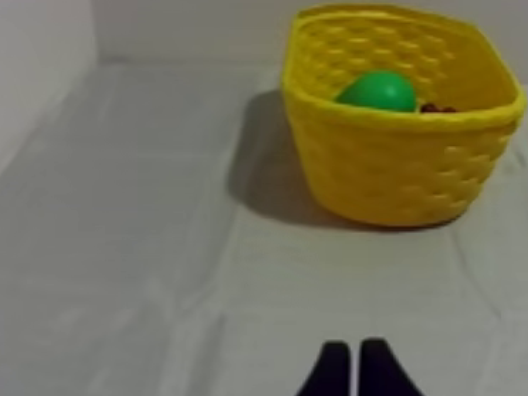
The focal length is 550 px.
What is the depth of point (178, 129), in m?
0.54
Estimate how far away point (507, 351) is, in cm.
34.3
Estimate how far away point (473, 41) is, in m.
0.50
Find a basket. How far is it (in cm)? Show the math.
Pixel: (396, 165)
Edge pixels: (283, 95), (507, 139)
Apparent size = √((507 − 283)² + (139 − 95)²) = 228 px
True size ≈ 16.4 cm
Depth = focal length × true size / apparent size = 550 × 16.4 / 228 = 39.6 cm
